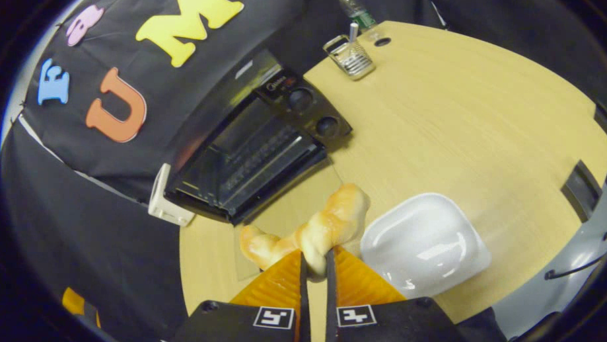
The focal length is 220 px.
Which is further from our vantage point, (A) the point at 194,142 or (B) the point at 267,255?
(A) the point at 194,142

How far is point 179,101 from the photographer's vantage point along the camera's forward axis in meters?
0.663

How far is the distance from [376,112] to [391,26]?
17.77 inches

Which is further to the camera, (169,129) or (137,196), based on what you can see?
(137,196)

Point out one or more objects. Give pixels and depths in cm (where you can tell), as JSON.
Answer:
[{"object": "white plate", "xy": [424, 243], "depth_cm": 21.4}, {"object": "small wire rack", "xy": [353, 56]}, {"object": "golden croissant-shaped bread", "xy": [316, 233], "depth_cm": 13.2}, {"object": "green bottle", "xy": [355, 6]}, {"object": "oven", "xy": [260, 149]}]

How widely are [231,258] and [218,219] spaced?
11.7cm

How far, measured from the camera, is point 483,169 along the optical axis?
0.667ft

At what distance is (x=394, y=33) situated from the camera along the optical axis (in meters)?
0.463

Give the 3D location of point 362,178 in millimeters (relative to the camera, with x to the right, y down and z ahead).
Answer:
(94, 15, 326)

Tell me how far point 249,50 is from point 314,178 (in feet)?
1.893

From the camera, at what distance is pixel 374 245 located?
0.833ft

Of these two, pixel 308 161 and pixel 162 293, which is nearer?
pixel 308 161

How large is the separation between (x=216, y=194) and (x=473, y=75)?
0.575m

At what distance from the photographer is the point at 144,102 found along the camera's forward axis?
0.611 metres

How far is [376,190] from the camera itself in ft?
0.984

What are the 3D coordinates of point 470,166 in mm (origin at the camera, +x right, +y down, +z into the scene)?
(224, -6, 218)

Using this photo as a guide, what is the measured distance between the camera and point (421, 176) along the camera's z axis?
263 mm

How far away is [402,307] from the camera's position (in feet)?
0.198
